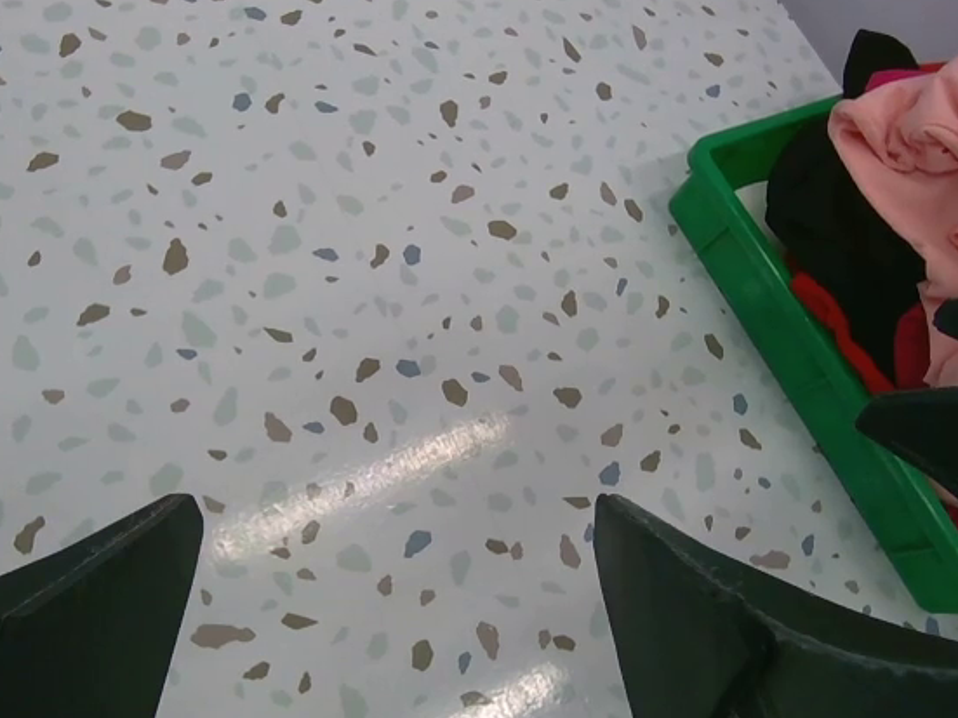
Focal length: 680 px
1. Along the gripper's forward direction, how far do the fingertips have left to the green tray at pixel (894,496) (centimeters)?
15.9 centimeters
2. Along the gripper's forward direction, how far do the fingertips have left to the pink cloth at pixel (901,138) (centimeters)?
27.6 centimeters
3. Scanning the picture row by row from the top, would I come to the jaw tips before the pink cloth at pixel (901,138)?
no
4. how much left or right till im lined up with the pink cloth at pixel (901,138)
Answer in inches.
right by 10.8 inches
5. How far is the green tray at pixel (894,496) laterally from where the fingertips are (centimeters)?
right by 31.0 centimeters
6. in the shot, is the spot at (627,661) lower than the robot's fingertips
yes
